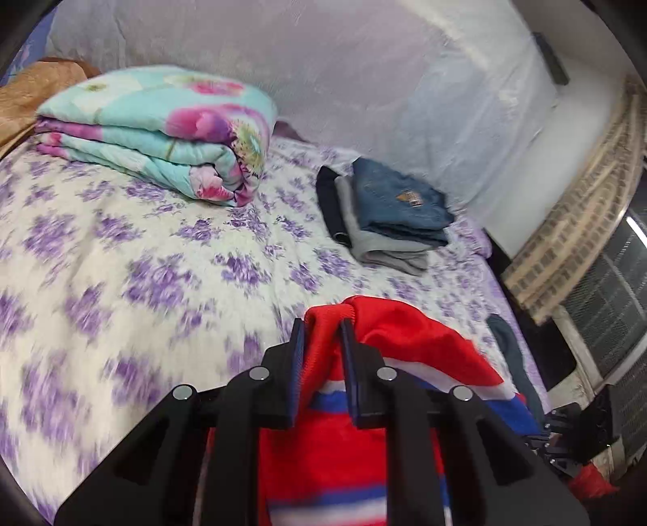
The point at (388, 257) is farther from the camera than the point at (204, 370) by 0.314 m.
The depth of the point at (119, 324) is 0.149 m.
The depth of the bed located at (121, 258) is 0.184 m.
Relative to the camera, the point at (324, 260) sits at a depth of 0.389 m.
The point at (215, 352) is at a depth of 0.186 m.
